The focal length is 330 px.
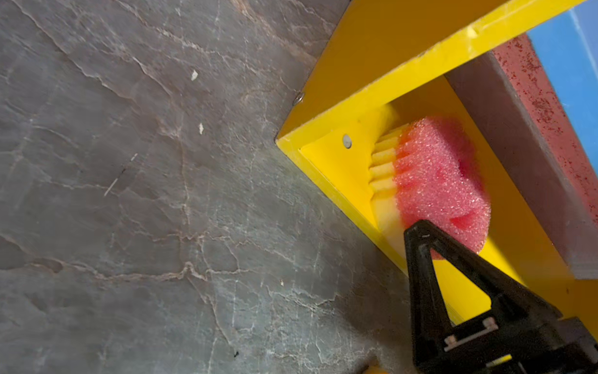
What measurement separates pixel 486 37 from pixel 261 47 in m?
0.139

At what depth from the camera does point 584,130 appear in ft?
0.483

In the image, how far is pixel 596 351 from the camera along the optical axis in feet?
0.551

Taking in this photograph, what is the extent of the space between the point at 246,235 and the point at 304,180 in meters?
0.059

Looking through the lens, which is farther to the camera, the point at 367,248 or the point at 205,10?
the point at 367,248

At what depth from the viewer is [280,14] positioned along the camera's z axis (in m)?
0.243

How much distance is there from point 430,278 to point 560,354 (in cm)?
6.6

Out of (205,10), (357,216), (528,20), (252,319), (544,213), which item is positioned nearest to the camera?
(528,20)

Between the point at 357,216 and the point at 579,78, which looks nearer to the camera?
the point at 579,78

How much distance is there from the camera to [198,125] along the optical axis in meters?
0.182

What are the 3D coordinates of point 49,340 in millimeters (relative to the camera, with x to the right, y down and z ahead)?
(-100, 57, 118)

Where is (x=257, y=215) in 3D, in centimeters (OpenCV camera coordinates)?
(-2.6, 1.6, 19.4)

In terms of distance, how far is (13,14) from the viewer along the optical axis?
0.445ft

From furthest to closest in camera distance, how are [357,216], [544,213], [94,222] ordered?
1. [544,213]
2. [357,216]
3. [94,222]

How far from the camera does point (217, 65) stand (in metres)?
0.199

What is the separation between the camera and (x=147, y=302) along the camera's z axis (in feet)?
0.474

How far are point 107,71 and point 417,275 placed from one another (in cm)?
19.9

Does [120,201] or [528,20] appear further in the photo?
[120,201]

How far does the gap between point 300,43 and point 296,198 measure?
0.360 feet

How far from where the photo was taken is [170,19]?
0.185 metres

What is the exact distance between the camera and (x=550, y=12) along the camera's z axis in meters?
0.114

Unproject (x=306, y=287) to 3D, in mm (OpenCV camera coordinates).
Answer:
(4, 61, 206)

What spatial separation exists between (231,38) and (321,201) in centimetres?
11.5
